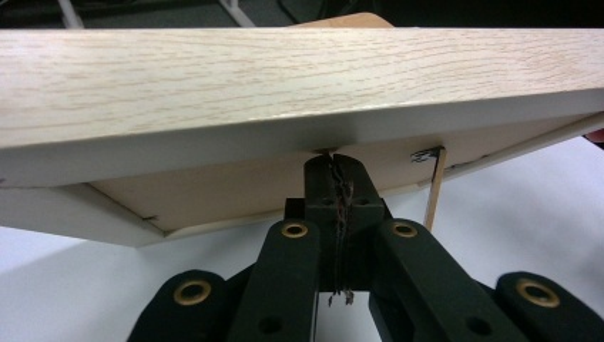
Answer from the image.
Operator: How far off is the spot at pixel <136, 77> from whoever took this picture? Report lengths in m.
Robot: 0.059 meters
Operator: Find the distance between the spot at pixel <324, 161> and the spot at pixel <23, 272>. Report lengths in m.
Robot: 0.221 meters
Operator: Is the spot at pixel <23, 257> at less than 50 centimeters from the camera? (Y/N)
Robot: Y
